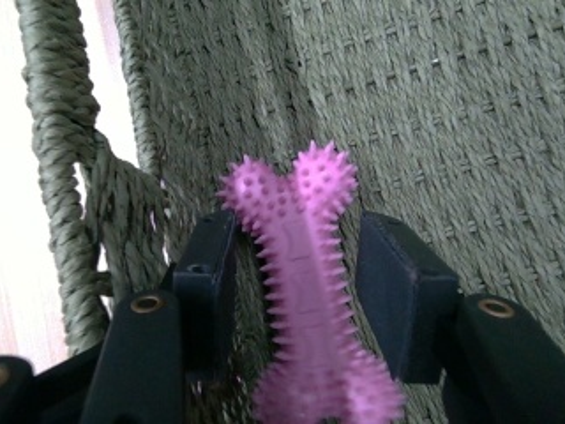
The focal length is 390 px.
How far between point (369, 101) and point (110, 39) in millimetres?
150

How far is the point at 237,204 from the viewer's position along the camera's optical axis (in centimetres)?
16.1

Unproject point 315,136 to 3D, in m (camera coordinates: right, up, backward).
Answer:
(0.015, 0.036, -0.186)

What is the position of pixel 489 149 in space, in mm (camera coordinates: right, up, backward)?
(92, 28, -177)

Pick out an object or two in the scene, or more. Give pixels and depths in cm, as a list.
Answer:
- pink spiky bone-shaped toy (299,265): 15.5 cm

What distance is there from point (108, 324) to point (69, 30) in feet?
0.218

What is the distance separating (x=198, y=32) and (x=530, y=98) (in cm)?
16.1

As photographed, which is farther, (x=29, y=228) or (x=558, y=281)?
(x=29, y=228)

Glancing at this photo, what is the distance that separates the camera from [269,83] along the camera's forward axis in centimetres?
19.1

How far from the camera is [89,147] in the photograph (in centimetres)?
8.1

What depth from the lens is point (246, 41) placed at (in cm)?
19.4

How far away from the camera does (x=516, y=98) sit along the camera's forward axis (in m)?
0.177

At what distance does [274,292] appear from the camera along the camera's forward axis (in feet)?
0.526

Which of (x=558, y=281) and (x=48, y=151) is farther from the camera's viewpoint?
(x=558, y=281)

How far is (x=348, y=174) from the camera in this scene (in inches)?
6.37

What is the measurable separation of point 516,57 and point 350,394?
6.43 inches

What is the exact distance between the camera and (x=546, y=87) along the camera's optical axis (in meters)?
0.175
